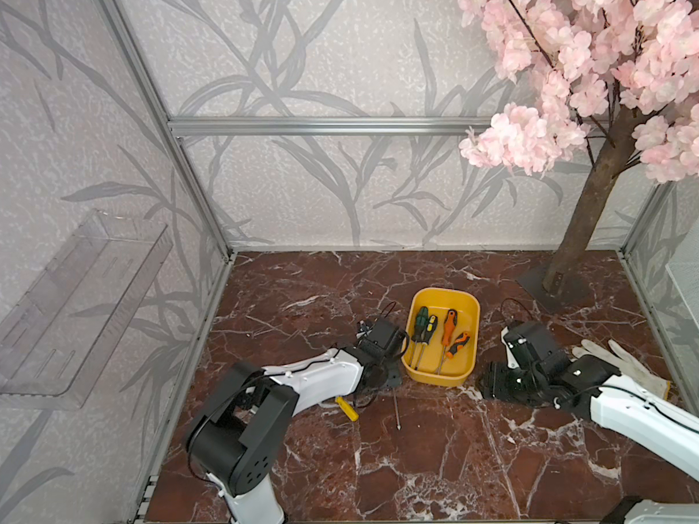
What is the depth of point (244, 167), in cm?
106.1
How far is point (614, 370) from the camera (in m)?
0.577
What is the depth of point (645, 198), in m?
1.138
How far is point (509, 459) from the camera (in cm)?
85.5
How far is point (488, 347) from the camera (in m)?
1.023
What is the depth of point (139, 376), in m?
0.895
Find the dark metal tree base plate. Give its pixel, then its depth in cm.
(580, 294), 112.6 cm
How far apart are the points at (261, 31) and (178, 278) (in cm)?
59.7
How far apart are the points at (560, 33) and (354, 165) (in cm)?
58.5
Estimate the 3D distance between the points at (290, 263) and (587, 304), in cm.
81.4
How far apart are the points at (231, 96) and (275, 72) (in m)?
0.117
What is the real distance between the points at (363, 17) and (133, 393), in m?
0.883
